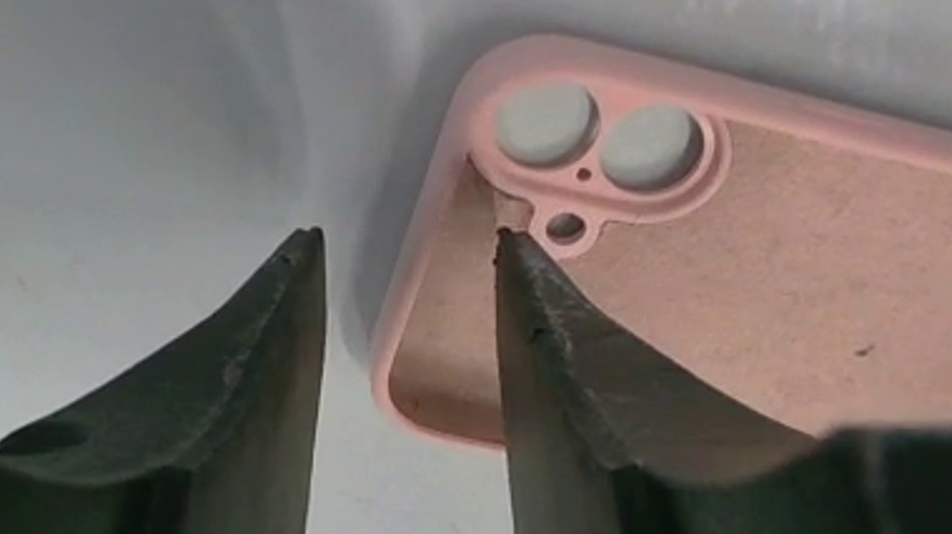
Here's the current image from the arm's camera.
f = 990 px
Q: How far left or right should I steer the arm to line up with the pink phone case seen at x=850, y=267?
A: Right by 7.6 cm.
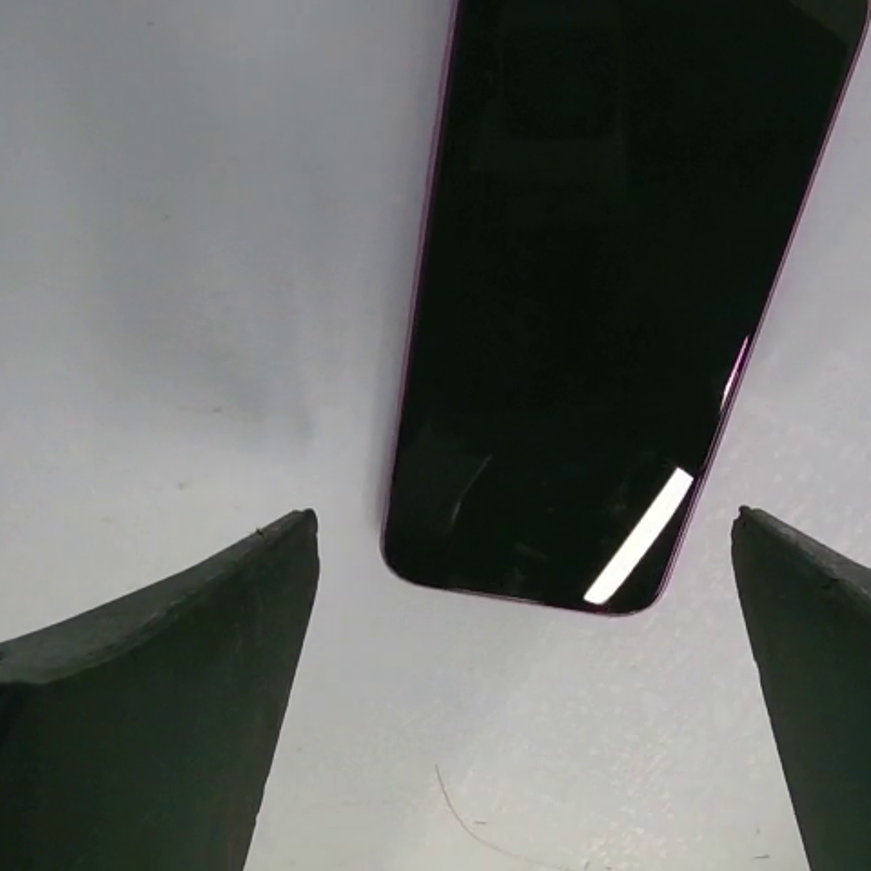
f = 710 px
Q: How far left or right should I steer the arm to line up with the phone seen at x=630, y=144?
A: Right by 2.2 cm.
